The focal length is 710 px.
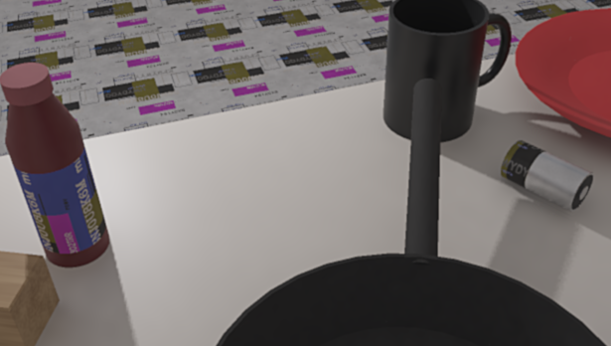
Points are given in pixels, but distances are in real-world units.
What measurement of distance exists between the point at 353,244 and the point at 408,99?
0.15 metres

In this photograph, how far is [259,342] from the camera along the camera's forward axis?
429 millimetres

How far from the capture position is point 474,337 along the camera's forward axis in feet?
1.49

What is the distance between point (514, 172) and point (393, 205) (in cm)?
9.7

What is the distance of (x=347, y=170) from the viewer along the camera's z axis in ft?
1.96

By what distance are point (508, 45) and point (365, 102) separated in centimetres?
13.7

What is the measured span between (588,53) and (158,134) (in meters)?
0.43

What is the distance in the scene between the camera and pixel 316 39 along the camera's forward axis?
2343 millimetres

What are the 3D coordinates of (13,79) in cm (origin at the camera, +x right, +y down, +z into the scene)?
(-18.1, -5.8, 43.8)

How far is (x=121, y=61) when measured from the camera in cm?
226.4

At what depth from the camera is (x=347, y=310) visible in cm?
46.0

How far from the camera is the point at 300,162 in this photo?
1.993 ft

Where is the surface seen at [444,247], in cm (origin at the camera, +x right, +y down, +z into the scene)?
(10.2, 5.5, 52.7)

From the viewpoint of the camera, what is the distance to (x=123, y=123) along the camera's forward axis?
2.00 metres

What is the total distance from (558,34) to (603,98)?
0.10 metres

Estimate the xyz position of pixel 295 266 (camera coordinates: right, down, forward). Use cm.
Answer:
(-0.7, 6.8, 51.4)

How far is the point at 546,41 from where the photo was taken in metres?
0.72
